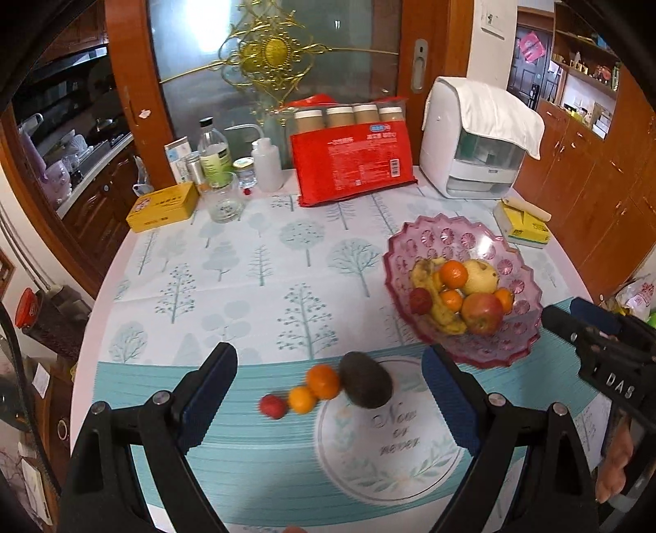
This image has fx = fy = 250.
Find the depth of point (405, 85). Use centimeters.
About 48.0 cm from the camera.
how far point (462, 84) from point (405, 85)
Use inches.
approx 7.4 in
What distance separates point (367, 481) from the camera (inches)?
Approximately 8.9 in.
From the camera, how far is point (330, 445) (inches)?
It's about 10.1 in away.
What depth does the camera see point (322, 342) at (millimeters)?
About 342 mm from the camera.
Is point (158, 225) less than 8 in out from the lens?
no
